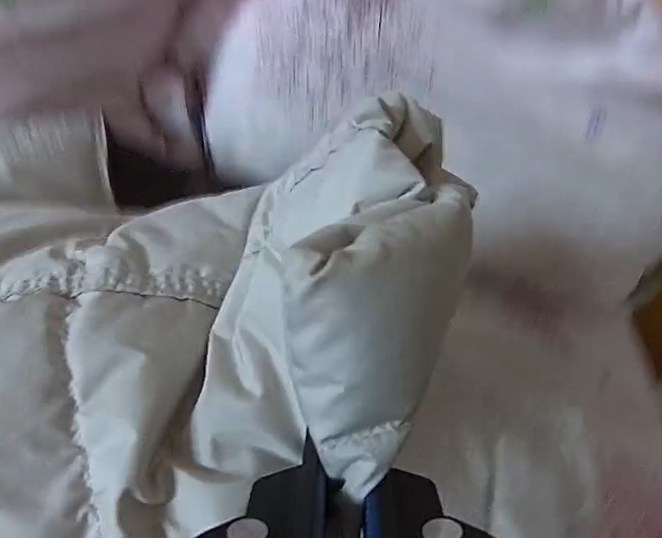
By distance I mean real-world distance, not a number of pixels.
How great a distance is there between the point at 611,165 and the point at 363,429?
35.7cm

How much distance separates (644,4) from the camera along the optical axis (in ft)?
0.91

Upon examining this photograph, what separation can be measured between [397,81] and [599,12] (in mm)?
156

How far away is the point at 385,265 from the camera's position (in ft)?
0.27

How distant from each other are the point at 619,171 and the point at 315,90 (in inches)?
9.73

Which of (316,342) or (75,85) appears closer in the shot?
(316,342)

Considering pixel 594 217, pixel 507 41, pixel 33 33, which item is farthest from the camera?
pixel 594 217

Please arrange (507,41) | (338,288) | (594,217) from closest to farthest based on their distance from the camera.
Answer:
1. (338,288)
2. (507,41)
3. (594,217)

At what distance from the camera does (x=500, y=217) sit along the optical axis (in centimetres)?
36.5

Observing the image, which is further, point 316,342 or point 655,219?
point 655,219

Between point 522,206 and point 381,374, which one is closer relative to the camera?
point 381,374

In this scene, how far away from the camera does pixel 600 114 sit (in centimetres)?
32.3

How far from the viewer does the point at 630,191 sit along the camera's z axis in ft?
1.20

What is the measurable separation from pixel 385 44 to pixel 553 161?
0.15 meters

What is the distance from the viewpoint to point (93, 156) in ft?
0.88

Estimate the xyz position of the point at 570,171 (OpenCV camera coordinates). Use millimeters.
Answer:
(182, -78, 349)

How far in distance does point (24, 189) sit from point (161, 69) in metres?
0.13

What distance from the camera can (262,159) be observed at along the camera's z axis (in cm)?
34.6

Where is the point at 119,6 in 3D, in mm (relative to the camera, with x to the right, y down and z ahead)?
(-125, -159, 250)

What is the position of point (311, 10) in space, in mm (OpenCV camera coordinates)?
(-13, -166, 290)

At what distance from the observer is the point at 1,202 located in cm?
23.8

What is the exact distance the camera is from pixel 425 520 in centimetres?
7.8

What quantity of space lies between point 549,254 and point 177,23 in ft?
1.10
